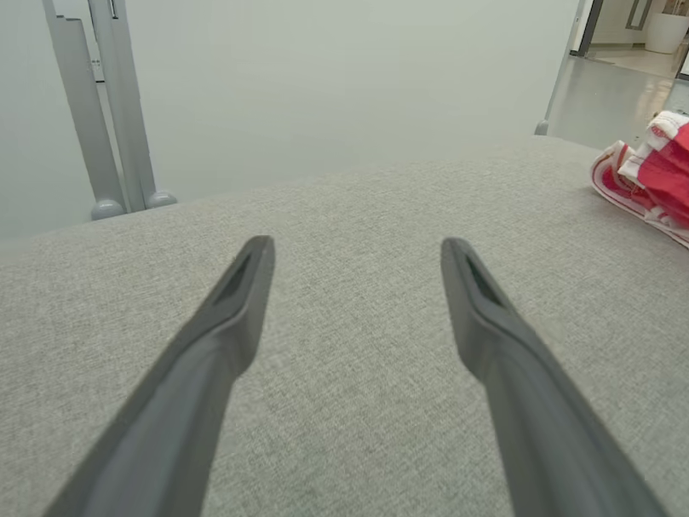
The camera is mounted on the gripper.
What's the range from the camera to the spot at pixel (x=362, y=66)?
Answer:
66.7 cm
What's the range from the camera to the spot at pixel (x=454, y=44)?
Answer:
75.3 cm
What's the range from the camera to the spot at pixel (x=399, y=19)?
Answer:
65.9 cm
